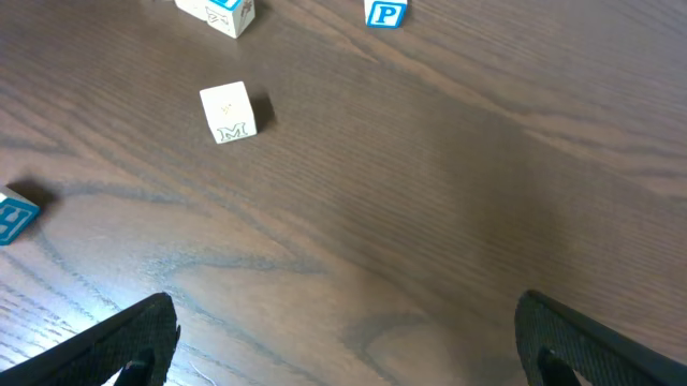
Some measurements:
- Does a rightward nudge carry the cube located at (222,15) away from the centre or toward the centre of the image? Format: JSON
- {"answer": "toward the centre"}
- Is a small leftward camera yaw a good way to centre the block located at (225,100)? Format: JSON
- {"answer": "yes"}
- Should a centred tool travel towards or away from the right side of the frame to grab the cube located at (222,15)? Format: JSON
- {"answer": "away from"}
